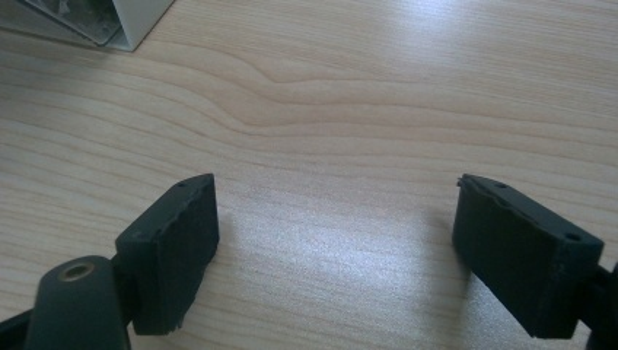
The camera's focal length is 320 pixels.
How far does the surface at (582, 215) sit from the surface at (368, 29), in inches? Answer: approximately 4.7 in
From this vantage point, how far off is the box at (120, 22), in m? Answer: approximately 0.143 m
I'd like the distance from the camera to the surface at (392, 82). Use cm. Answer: approximately 14.0 cm
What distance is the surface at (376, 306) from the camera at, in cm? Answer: approximately 9.8 cm
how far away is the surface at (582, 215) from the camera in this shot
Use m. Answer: approximately 0.113 m
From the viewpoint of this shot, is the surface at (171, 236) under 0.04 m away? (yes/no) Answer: no
